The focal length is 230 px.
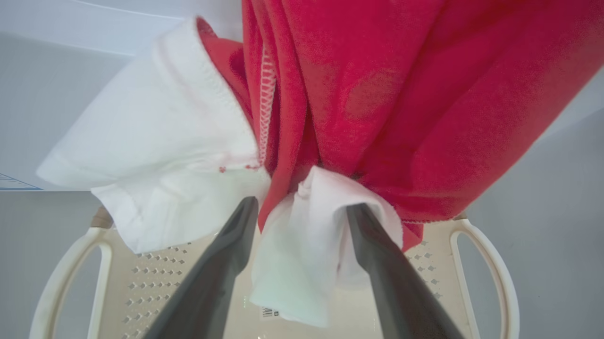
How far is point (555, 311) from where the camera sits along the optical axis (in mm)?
378

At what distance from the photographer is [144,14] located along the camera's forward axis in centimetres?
10.7

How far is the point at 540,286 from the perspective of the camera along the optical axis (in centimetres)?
37.6

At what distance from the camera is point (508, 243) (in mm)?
393

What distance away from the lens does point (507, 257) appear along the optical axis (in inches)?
15.16

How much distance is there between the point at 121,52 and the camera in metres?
0.116

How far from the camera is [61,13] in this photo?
9.8 centimetres
